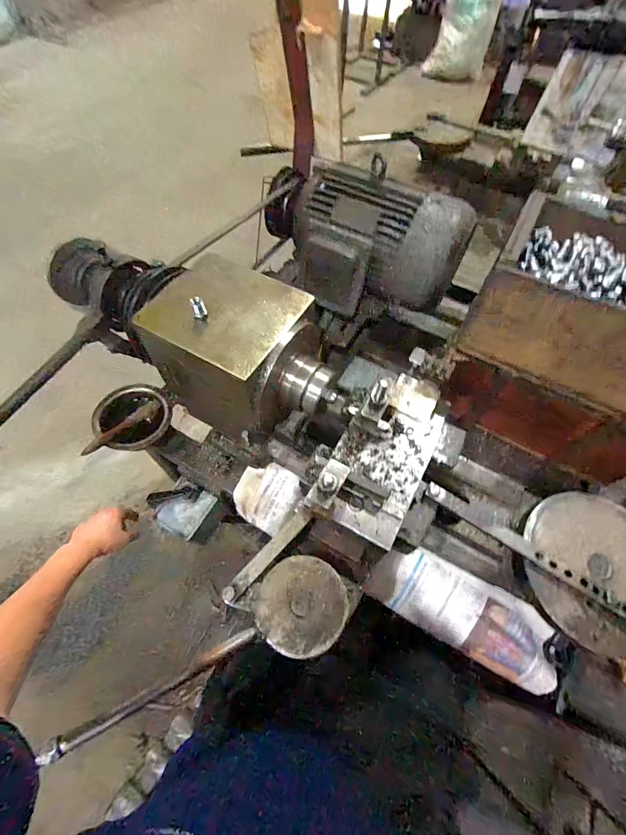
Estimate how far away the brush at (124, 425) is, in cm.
64.2
